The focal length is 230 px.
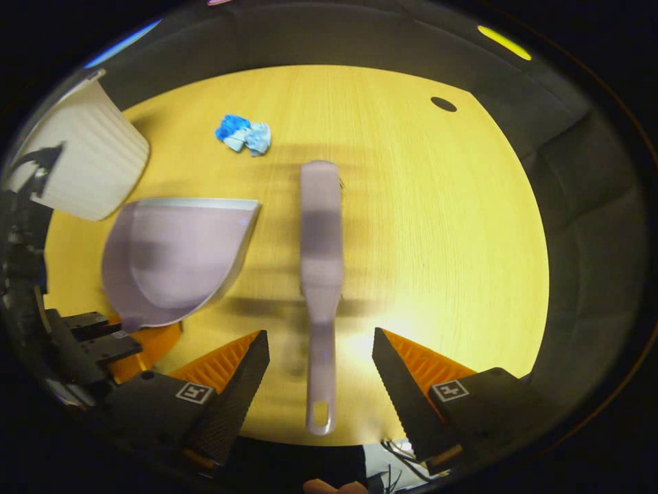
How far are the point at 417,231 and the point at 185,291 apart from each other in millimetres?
260

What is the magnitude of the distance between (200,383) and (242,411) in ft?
0.088

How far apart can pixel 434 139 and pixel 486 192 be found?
111mm

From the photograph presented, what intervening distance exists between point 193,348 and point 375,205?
269 millimetres

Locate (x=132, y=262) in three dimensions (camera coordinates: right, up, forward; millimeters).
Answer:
(-247, -20, 194)

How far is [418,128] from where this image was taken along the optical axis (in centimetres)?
25.7

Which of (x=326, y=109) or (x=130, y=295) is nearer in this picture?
(x=130, y=295)

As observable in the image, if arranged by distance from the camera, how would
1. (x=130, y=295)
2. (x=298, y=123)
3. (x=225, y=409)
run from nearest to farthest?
(x=225, y=409) → (x=130, y=295) → (x=298, y=123)

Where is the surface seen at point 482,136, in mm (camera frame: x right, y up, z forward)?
(269, 216, 264)

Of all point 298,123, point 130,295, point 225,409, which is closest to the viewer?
point 225,409

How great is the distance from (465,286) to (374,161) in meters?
0.193

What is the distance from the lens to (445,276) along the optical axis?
0.689 ft

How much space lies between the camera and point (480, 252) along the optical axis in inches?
8.54

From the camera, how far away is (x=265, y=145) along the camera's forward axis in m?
0.224

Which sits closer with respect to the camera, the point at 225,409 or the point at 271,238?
the point at 225,409

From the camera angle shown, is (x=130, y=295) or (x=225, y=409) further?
(x=130, y=295)

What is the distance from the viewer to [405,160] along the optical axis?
24.2 cm

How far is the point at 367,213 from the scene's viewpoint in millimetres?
224

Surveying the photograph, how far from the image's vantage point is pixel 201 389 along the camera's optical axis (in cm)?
6.0

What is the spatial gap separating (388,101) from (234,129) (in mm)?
243

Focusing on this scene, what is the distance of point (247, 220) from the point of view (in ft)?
0.699

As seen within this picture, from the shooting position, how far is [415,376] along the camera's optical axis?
0.084 meters

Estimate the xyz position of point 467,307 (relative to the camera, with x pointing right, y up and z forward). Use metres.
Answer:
(0.157, -0.075, 0.202)
